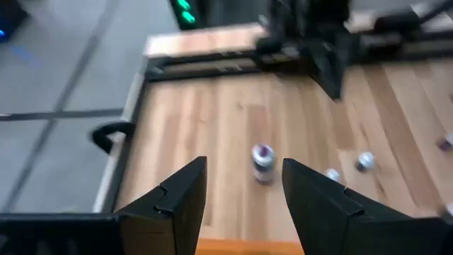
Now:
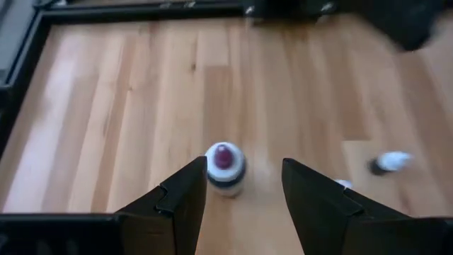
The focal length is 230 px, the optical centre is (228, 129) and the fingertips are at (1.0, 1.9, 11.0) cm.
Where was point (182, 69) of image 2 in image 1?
[233, 108]
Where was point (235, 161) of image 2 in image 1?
[269, 154]
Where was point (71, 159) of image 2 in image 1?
[168, 163]
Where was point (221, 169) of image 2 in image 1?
[262, 158]
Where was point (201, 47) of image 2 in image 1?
[245, 94]
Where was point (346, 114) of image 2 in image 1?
[340, 133]
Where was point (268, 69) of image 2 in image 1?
[289, 107]
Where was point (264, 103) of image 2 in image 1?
[286, 129]
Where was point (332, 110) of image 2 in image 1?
[331, 131]
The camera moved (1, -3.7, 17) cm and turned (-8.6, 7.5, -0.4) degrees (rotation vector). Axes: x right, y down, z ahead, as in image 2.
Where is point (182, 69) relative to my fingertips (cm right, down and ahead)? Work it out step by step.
In image 1: (233, 108)
Lens distortion: small
With the camera's turn undone = (233, 108) rotated by (8.6, -7.5, 0.4) degrees = (203, 72)
Shift in x = 203 - 182 = 21 px
Pixels from centre = 203 - 228 = -25 px
Depth = (focal length * move right - pixels from centre * move ahead) / shift = (230 * 1 - (-25) * 17) / 21 = (230 - (-425)) / 21 = 655 / 21 = 31.2 cm
Right of the camera = (x - centre x) * depth / focal length = (182 - 228) * 31.2 / 230 = -6.2 cm
Down from the camera = (y - centre y) * depth / focal length = (69 - 129) * 31.2 / 230 = -8.1 cm
From the fingertips = (right, down, depth) - fingertips = (-6.2, -8.1, 31.2) - (1.0, 1.9, 11.0) = (-7.2, -10.0, 20.2) cm
Between the fingers? no
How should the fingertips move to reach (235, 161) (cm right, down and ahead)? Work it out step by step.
In image 1: (269, 154)
Lens distortion: small
With the camera's turn undone = (269, 154) rotated by (8.6, -7.5, 0.4) degrees = (238, 119)
Shift in y = 119 - 161 = -42 px
Pixels from centre = 119 - 129 = -10 px
Depth = (focal length * move down - pixels from centre * move ahead) / shift = (230 * (-3.7) - (-10) * 17) / (-42) = (-851 - (-170)) / (-42) = -681 / (-42) = 16.2 cm
Right of the camera = (x - centre x) * depth / focal length = (235 - 228) * 16.2 / 230 = 0.5 cm
Down from the camera = (y - centre y) * depth / focal length = (161 - 129) * 16.2 / 230 = 2.3 cm
From the fingertips = (right, down, depth) - fingertips = (0.5, 2.3, 16.2) - (1.0, 1.9, 11.0) = (-0.5, 0.4, 5.2) cm
Between the fingers? no
